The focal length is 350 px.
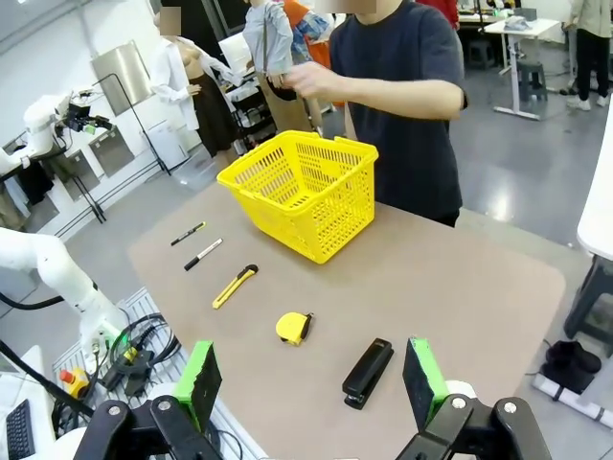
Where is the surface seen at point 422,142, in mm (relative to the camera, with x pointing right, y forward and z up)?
(306, 860, 251)

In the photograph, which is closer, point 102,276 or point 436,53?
point 436,53

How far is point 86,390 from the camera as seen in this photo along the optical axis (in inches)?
32.39

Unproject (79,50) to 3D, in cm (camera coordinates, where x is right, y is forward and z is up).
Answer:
(-276.4, 313.8, 227.8)

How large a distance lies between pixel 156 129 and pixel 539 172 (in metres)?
4.019

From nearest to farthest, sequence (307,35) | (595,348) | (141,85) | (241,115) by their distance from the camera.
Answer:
(595,348)
(307,35)
(241,115)
(141,85)

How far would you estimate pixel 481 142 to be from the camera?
8.815 ft

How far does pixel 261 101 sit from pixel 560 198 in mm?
2755

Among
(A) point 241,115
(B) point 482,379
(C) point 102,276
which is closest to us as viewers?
(B) point 482,379

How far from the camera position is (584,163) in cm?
207.2

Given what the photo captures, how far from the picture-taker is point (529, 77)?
109.16 inches

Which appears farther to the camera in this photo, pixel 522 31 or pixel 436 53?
pixel 522 31

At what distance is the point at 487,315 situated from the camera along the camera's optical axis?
1.812 feet

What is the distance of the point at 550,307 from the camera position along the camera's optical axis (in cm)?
51.3

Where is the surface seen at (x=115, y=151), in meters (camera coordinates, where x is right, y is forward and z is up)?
(-2.487, 3.950, 1.110)

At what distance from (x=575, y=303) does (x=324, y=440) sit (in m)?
1.486

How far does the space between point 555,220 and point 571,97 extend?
7.132ft

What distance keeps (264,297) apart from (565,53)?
18.032 feet

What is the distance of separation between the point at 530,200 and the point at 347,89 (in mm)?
2000

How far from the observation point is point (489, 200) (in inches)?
83.92

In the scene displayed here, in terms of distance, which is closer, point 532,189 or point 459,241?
point 459,241

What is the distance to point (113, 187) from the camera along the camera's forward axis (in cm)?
409.1

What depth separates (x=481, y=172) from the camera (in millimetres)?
2380
